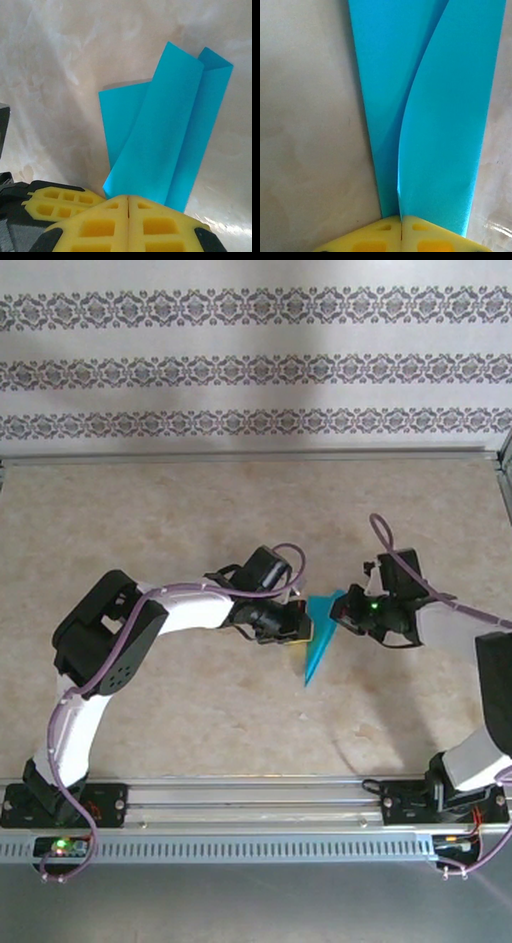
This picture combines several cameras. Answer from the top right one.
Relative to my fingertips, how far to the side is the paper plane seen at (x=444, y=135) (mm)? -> The left/right gap between the gripper fingers and the paper plane seen at (x=444, y=135) measures 16 mm to the right.
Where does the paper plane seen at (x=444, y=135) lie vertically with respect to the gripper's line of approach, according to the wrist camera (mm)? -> From the hand camera's perspective, the paper plane seen at (x=444, y=135) is offset from the gripper centerline by 36 mm up.
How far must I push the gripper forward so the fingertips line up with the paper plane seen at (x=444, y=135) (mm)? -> The forward offset of the paper plane seen at (x=444, y=135) from the gripper's fingertips along the gripper's axis is 11 mm.
